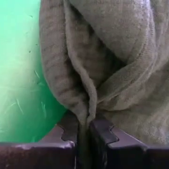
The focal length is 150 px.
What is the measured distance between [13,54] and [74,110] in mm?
62

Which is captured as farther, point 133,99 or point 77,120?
point 133,99

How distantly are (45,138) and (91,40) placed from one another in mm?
76

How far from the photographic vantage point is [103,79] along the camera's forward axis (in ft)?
0.38

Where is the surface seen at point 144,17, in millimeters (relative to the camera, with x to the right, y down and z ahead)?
(38, -43, 105)

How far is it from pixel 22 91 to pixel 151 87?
0.10 meters

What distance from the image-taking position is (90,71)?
11.0 cm

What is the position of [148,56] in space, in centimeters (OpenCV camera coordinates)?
(4.3, -1.9, 11.0)

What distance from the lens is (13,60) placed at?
0.10 metres

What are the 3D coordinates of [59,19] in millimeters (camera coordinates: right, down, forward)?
(-17, -44, 103)

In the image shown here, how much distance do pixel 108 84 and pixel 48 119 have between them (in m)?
0.05

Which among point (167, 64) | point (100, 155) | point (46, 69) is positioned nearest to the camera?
point (100, 155)

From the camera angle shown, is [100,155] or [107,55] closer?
[100,155]

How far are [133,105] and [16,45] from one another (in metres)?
0.10

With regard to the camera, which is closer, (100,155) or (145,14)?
(100,155)

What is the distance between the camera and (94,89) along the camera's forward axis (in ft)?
0.33

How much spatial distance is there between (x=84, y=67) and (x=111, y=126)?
48mm

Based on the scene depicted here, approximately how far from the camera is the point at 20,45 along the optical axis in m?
0.11

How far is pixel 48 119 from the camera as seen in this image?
109 mm

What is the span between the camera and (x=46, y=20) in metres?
0.10

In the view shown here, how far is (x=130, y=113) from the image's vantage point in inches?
4.85

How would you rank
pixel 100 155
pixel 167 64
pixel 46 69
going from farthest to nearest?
1. pixel 167 64
2. pixel 46 69
3. pixel 100 155

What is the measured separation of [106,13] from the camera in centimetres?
9.7
